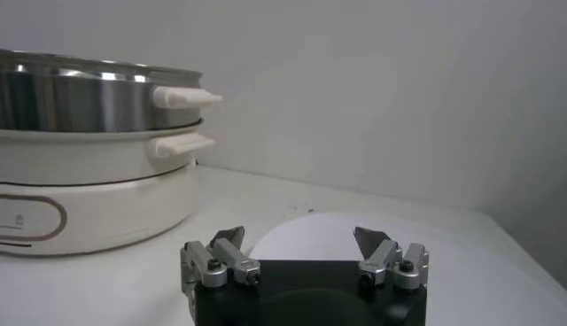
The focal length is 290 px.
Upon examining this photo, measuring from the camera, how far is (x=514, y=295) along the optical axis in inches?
12.74

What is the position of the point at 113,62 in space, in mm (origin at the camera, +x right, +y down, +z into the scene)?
(-178, -105, 296)

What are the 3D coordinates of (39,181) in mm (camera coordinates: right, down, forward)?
(-259, 18, 300)

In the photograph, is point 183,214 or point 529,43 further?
point 529,43

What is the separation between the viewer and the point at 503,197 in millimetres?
576

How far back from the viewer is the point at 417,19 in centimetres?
53.7

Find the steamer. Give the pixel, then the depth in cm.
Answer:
[89, 97], 29.0 cm

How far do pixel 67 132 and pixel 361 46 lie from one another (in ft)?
1.671

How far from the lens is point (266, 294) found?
0.139 m

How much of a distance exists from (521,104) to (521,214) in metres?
0.219

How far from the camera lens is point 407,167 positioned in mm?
609

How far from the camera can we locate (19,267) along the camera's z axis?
0.315 metres

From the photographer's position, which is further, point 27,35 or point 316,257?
point 27,35

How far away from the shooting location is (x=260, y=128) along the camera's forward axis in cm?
67.7

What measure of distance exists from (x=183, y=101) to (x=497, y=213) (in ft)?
2.063

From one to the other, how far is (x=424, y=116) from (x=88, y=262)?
598 millimetres

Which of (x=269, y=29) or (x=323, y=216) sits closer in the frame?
(x=323, y=216)

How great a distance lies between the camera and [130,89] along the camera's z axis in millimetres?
312
